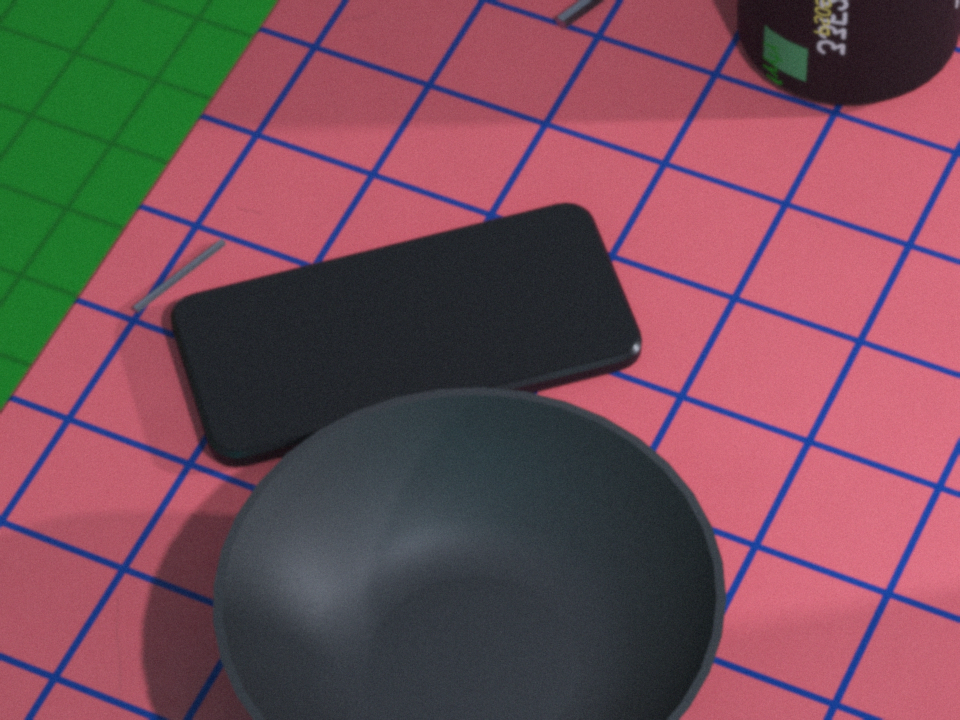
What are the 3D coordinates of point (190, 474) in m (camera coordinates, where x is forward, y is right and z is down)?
(1.217, -0.095, 0.038)

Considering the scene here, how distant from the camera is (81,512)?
1.209 metres

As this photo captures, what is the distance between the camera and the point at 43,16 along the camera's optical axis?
2.466 metres

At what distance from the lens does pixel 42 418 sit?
123.3 cm

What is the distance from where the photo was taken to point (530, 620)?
3.849 feet

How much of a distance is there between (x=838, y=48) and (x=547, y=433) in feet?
0.632

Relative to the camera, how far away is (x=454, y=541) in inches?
46.82

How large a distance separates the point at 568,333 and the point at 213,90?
47.73 inches

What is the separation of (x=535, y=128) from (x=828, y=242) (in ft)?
0.373

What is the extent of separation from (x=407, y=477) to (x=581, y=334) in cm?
9.0

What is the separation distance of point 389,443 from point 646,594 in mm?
95

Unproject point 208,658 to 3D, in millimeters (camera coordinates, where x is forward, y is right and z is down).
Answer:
(1173, -86, 95)

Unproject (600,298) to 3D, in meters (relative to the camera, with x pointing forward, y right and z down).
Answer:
(1.247, 0.041, -0.021)

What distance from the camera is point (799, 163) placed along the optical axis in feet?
4.237

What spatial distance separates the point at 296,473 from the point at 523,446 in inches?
2.91

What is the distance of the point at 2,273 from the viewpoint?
7.651 feet

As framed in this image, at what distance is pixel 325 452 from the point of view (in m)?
1.172

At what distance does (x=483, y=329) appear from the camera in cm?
124.0

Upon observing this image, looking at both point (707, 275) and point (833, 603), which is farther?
point (707, 275)
